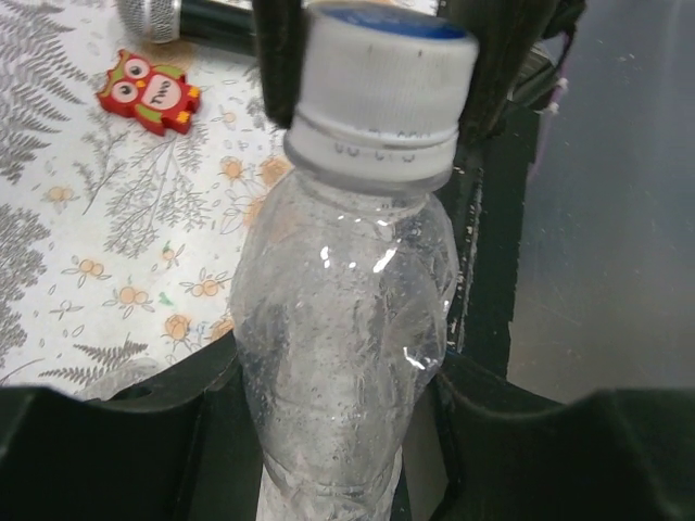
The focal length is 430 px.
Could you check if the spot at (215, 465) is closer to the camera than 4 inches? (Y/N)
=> Y.
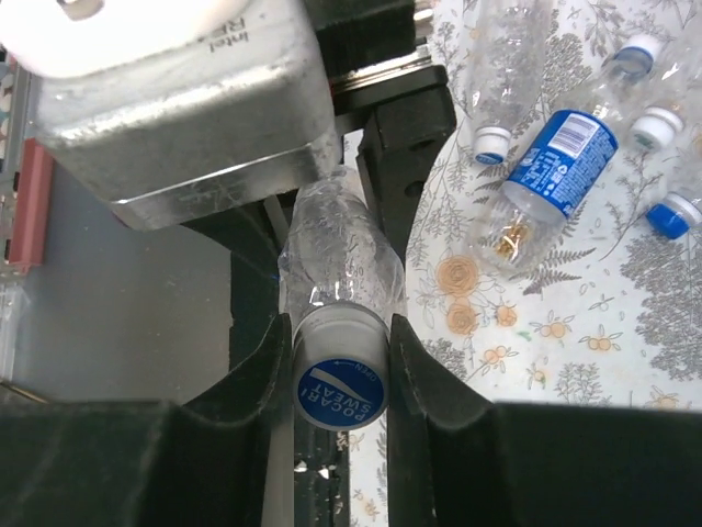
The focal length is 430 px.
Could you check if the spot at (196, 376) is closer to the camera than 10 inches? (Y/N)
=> N.
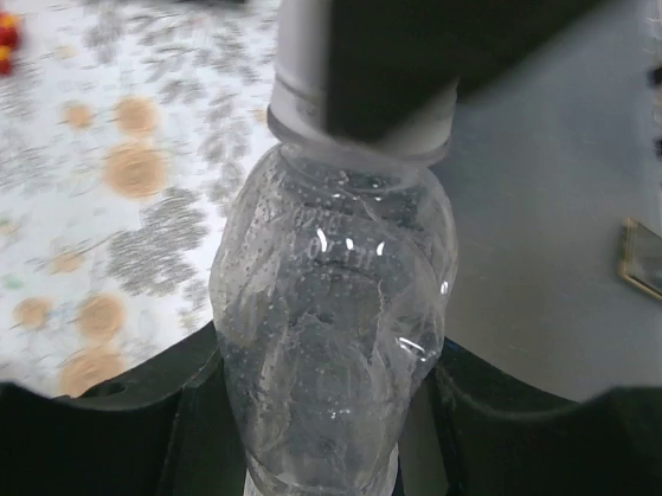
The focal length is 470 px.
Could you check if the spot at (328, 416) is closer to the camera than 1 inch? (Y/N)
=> N.
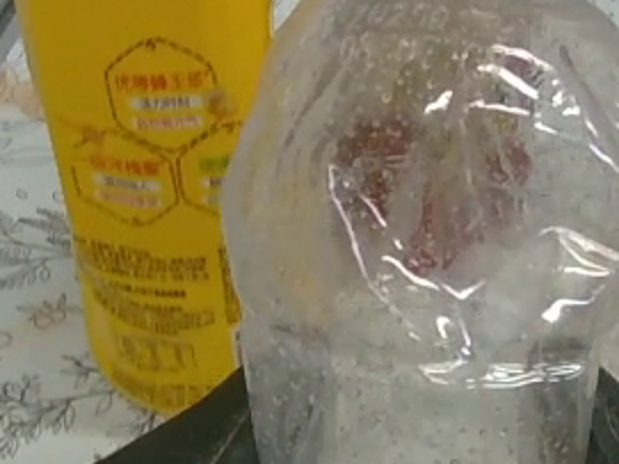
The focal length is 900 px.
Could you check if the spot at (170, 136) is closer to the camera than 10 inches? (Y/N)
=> Y.
